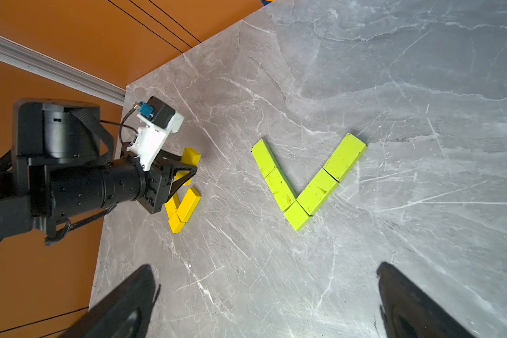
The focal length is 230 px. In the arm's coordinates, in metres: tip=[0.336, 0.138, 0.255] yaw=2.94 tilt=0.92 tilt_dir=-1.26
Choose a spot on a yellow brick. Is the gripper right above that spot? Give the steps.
Yellow brick: at (265, 159)
Spot straight below the gripper: (370, 241)
Offset right in the image ≈ -0.151 m
Offset up in the image ≈ 0.120 m
Image right, in the arm's axes = (cos(yaw), sin(yaw)) = (cos(2.94), sin(2.94)) = (-0.980, 0.200)
Image up, in the arm's axes = (-sin(yaw), cos(yaw)) = (-0.200, -0.980)
Move = offset right · image right + offset up · image up = -0.151 · (-0.980, 0.200) + 0.120 · (-0.200, -0.980) = (0.124, -0.148) m
New position = tip + move = (0.336, 0.138) + (0.124, -0.148) = (0.460, -0.010) m
Distance to move = √(0.124² + (-0.148)²) = 0.193 m
Lined up (within 0.02 m)? 0.193 ≥ 0.02, so no
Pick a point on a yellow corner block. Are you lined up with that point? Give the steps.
Yellow corner block: at (283, 192)
Spot straight below the gripper: (370, 241)
Offset right in the image ≈ -0.117 m
Offset up in the image ≈ 0.064 m
Image right, in the arm's axes = (cos(yaw), sin(yaw)) = (cos(2.94), sin(2.94)) = (-0.980, 0.200)
Image up, in the arm's axes = (-sin(yaw), cos(yaw)) = (-0.200, -0.980)
Move = offset right · image right + offset up · image up = -0.117 · (-0.980, 0.200) + 0.064 · (-0.200, -0.980) = (0.102, -0.086) m
New position = tip + move = (0.336, 0.138) + (0.102, -0.086) = (0.438, 0.052) m
Distance to move = √(0.102² + (-0.086)²) = 0.133 m
Lined up (within 0.02 m)? 0.133 ≥ 0.02, so no
